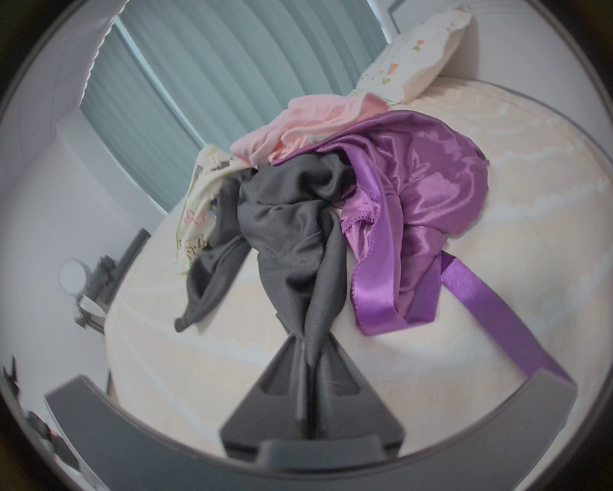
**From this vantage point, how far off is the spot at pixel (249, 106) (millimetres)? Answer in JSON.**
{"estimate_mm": 1085}

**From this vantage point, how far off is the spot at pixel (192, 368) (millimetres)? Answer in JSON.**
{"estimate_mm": 126}

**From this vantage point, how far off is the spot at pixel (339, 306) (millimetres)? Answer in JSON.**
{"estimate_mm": 93}

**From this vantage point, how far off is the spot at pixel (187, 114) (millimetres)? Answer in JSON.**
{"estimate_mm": 1100}

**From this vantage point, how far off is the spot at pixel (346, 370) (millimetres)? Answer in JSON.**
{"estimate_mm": 56}

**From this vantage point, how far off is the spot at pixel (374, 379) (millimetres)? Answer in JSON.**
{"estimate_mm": 68}

